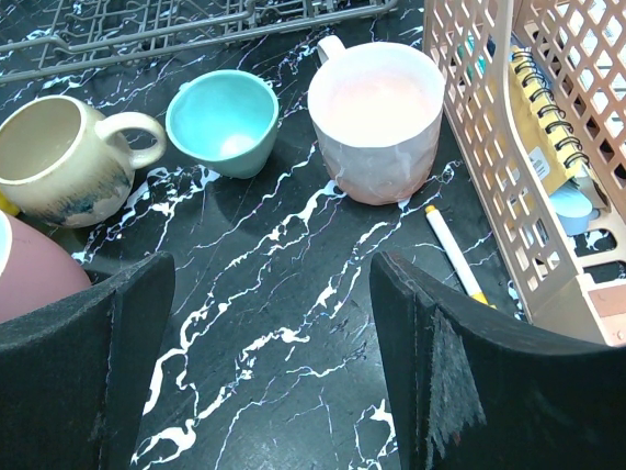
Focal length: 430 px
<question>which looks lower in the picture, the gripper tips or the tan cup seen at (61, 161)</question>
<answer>the gripper tips</answer>
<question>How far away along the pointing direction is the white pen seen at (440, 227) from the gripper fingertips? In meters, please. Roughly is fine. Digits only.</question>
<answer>0.11</answer>
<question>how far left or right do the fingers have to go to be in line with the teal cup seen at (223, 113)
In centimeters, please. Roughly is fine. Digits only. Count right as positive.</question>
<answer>-5</answer>
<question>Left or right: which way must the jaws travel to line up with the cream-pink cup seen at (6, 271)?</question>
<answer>left</answer>
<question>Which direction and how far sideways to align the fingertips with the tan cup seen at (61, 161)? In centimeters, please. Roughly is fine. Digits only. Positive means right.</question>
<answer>-16</answer>
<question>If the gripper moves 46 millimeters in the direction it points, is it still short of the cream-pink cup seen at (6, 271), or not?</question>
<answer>yes</answer>
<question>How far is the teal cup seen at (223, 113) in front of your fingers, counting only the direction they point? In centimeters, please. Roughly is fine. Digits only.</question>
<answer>23</answer>
